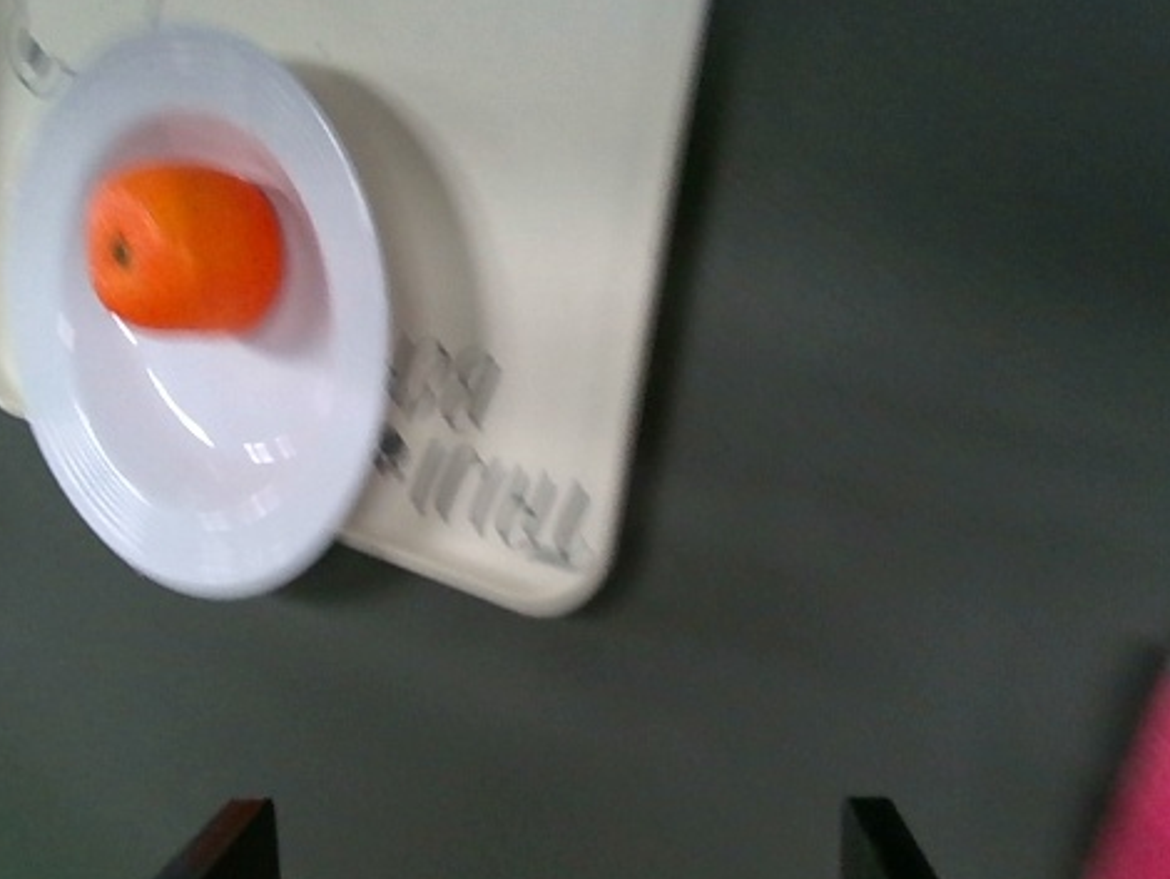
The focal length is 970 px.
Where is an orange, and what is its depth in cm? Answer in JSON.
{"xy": [185, 237], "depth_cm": 35.0}
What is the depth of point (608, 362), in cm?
33.4
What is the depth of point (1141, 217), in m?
0.256
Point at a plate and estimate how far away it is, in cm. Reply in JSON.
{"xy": [212, 451], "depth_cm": 42.4}
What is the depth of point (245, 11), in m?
0.387
